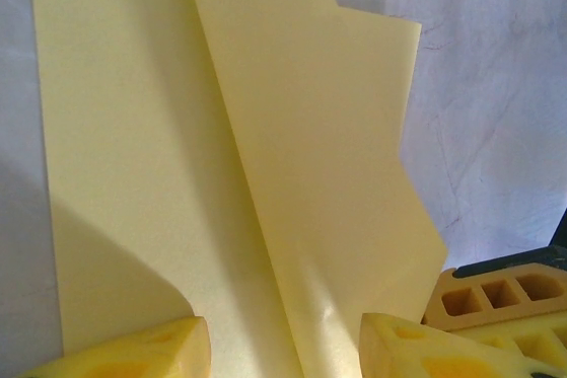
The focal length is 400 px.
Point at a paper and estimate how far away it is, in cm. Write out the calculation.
Pixel: (156, 229)
Opposite edges: (52, 217), (240, 162)
Size in the image = √((240 − 52)² + (217 − 162)²) = 196 px
Actual size ≈ 3.8 cm
Distance = focal length × actual size / size in the image = 400 × 3.8 / 196 = 7.8 cm
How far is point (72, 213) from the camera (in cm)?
6.7
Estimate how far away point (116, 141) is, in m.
0.069
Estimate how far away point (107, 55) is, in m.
0.065
